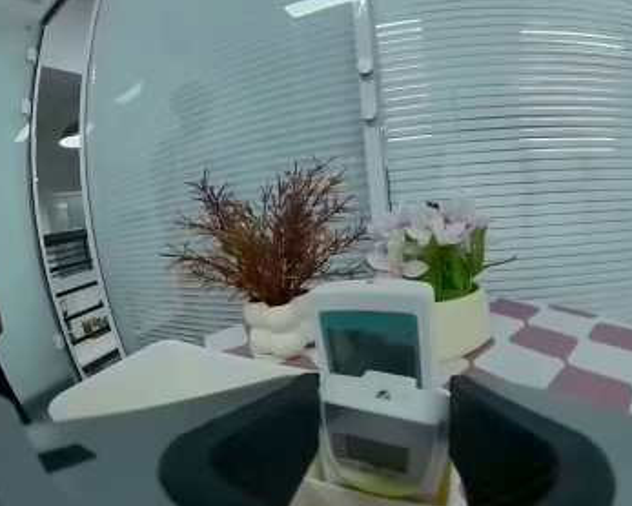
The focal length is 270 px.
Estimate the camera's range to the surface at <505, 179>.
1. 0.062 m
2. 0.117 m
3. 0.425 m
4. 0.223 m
3

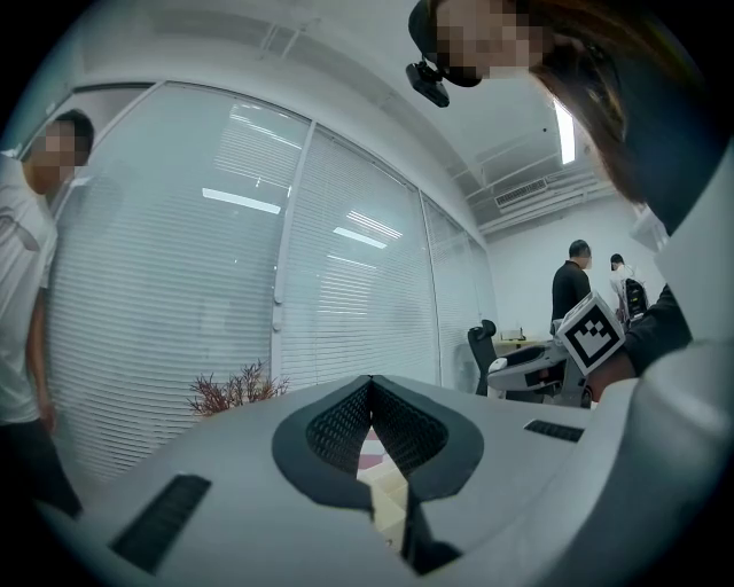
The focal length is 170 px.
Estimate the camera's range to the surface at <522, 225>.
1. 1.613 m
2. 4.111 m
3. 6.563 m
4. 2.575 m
4

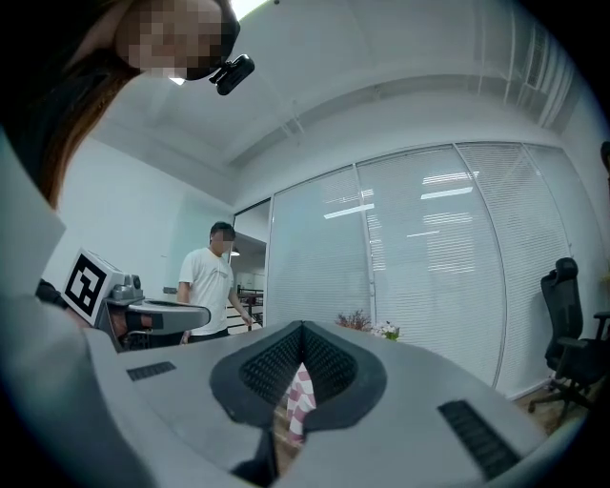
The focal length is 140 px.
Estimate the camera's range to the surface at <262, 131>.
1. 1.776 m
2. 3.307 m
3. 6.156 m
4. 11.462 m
1

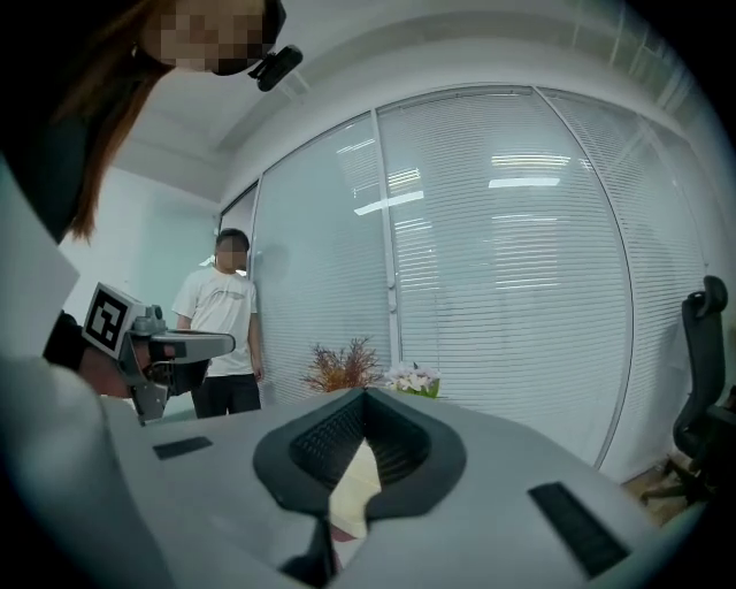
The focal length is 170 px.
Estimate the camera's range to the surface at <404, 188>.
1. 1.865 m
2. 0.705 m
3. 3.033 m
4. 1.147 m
2

